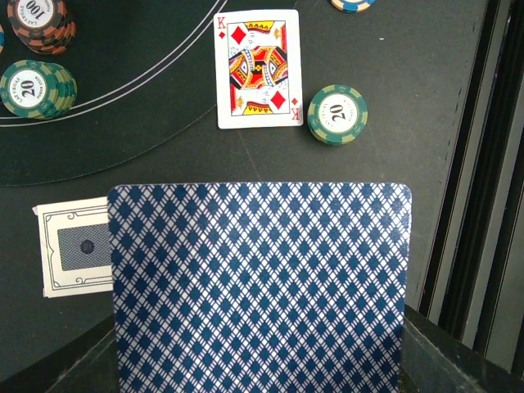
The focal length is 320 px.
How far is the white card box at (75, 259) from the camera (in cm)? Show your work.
Actual span ≈ 6.4 cm
Opposite edges: (69, 201), (80, 294)
Apparent span = √((80 − 69)² + (294 − 201)²) = 94 px
Distance = focal length × actual span / apparent span = 320 × 6.4 / 94 = 21.8 cm
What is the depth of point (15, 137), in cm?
23.7
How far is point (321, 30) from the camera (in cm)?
23.5
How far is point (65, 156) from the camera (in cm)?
23.6
